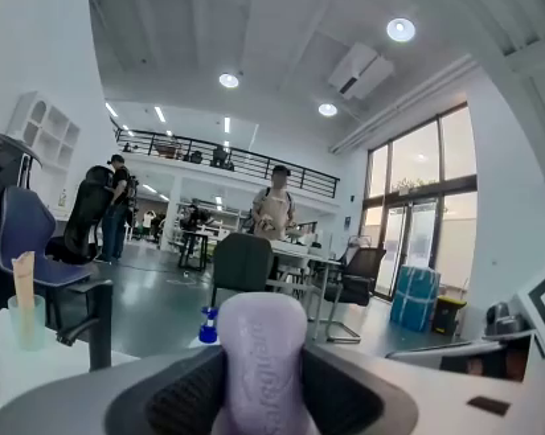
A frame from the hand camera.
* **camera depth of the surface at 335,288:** 164.2 centimeters
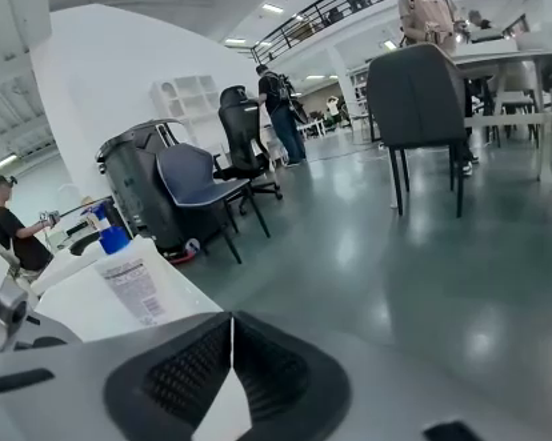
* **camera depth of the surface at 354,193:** 151.4 centimeters
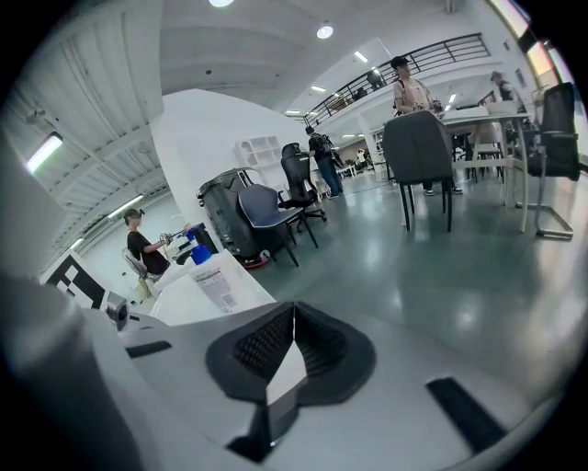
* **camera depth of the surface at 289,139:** 294.0 centimeters
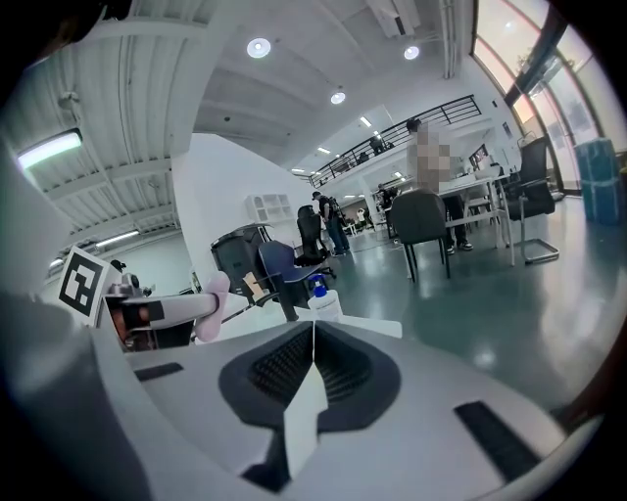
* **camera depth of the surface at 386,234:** 394.0 centimeters
